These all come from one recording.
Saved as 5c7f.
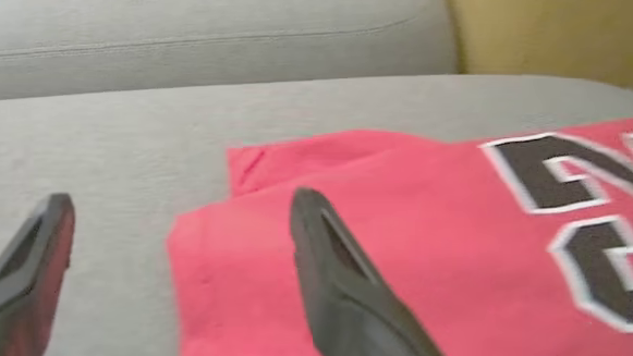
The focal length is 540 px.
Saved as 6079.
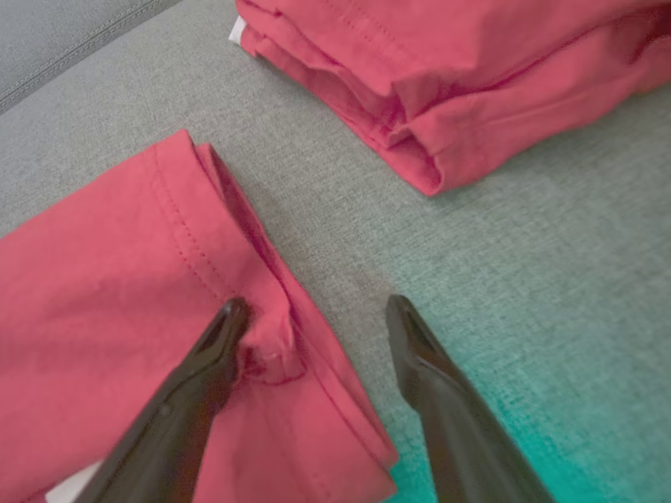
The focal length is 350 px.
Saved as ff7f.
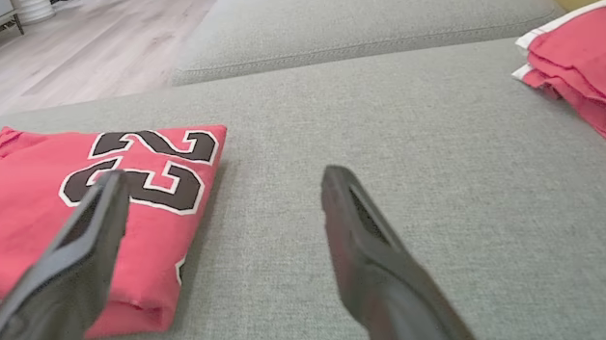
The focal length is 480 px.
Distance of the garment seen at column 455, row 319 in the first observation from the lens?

About 20.2cm.

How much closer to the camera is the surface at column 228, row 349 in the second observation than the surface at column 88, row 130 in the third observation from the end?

25.4cm.

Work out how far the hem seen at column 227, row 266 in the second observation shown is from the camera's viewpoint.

About 10.0cm.

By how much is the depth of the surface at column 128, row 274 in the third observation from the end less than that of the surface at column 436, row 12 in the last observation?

38.8cm.

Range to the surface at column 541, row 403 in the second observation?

About 8.3cm.

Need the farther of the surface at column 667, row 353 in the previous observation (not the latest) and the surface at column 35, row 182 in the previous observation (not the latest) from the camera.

The surface at column 35, row 182 in the previous observation (not the latest).

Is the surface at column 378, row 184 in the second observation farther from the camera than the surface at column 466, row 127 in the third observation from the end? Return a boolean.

False

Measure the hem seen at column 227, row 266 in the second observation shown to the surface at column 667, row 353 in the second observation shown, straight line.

About 11.6cm.

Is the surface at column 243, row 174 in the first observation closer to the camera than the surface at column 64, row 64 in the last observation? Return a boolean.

True

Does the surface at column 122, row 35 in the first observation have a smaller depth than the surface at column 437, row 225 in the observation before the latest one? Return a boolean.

False

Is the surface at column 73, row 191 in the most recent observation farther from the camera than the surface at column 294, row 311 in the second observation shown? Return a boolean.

True

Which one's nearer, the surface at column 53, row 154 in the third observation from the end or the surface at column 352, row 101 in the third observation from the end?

The surface at column 53, row 154 in the third observation from the end.

